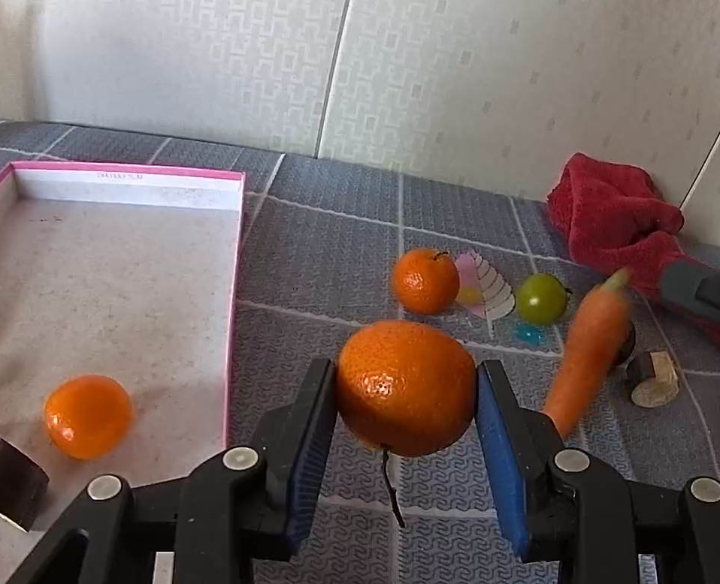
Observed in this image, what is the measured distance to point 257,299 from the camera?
0.26m

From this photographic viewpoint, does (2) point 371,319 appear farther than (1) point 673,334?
No

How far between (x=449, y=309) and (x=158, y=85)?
30.9 centimetres

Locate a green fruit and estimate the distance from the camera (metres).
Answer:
(541, 297), 0.270 metres

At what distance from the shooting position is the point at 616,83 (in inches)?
13.12

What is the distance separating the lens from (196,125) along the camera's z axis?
1.238 feet

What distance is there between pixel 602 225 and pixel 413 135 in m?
0.18

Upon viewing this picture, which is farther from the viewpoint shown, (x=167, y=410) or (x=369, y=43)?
(x=369, y=43)

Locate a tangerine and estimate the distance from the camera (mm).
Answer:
[425, 281], 255 mm

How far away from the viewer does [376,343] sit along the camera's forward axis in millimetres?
116

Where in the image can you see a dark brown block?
[6,481]

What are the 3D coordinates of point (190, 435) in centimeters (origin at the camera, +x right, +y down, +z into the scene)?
(-7.5, 6.4, 18.8)

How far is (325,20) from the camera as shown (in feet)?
1.04

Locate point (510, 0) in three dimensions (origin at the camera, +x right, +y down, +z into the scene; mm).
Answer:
(114, -227, 295)

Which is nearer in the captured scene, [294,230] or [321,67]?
[294,230]

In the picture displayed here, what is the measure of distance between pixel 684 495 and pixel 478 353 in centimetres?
19.8

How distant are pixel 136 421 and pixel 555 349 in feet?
0.78

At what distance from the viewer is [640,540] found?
0.06 m

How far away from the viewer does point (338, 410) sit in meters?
0.12

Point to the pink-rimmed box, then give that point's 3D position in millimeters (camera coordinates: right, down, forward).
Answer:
(237, 267), at (-66, -12, 241)

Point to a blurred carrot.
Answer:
[588, 357]

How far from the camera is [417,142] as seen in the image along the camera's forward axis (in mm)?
386
